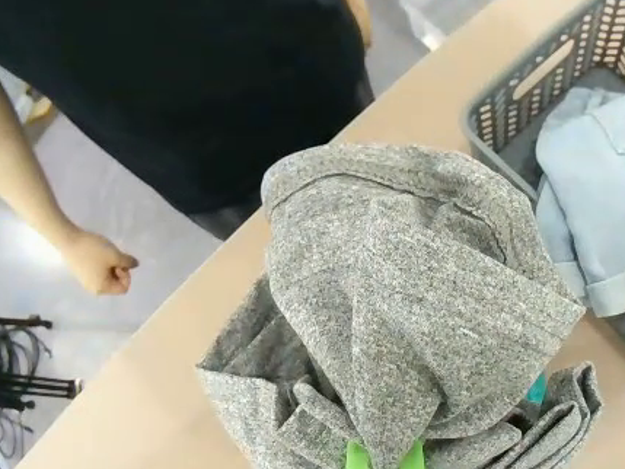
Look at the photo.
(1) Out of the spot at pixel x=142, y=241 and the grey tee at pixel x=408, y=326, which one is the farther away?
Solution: The spot at pixel x=142, y=241
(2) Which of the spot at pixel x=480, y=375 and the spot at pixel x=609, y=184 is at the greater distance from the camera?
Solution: The spot at pixel x=609, y=184
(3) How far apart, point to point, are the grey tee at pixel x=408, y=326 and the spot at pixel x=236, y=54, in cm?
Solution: 42.5 centimeters
